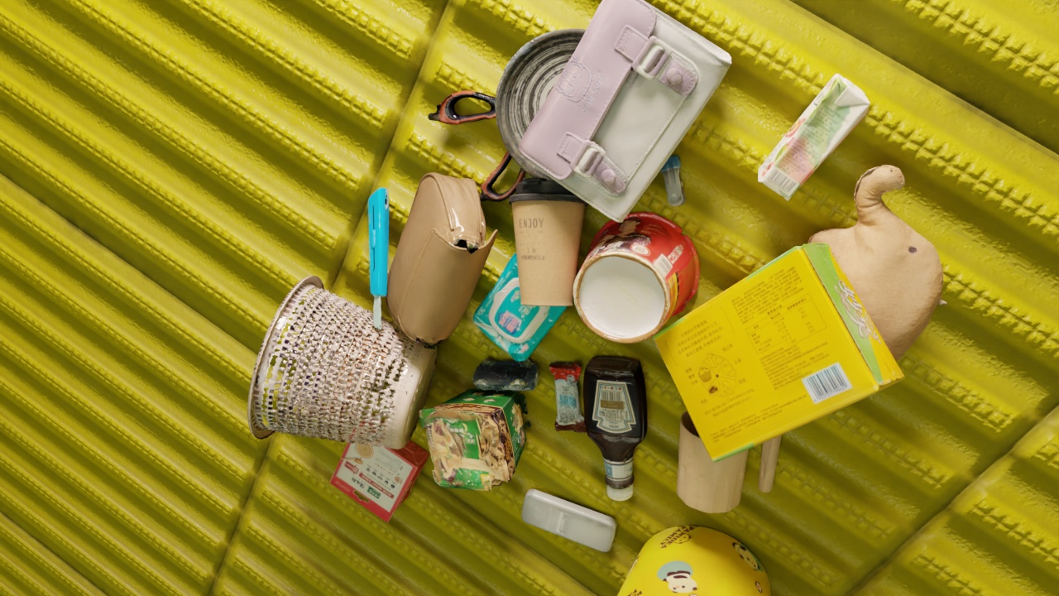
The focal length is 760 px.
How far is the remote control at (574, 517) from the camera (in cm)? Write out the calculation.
Edges: (522, 503), (614, 537)
Real size parallel to the image plane ~ 13.8 cm
Size in the image = sqrt((614 - 522)**2 + (537 - 503)**2) = 98 px
Distance = focal length * real size / size in the image = 760 * 13.8 / 98 = 107.0 cm
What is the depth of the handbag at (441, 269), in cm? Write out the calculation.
Edges: (468, 178), (411, 339)
Real size parallel to the image plane ~ 20.9 cm
Size in the image = sqrt((468 - 411)**2 + (339 - 178)**2) = 171 px
Distance = focal length * real size / size in the image = 760 * 20.9 / 171 = 92.9 cm
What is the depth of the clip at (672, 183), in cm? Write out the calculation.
Edges: (671, 155), (677, 206)
Real size parallel to the image plane ~ 5.7 cm
Size in the image = sqrt((677 - 671)**2 + (206 - 155)**2) = 51 px
Distance = focal length * real size / size in the image = 760 * 5.7 / 51 = 84.9 cm
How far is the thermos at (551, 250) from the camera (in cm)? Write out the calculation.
Edges: (547, 180), (544, 306)
Real size parallel to the image plane ~ 14.5 cm
Size in the image = sqrt((547 - 544)**2 + (306 - 180)**2) = 126 px
Distance = focal length * real size / size in the image = 760 * 14.5 / 126 = 87.5 cm
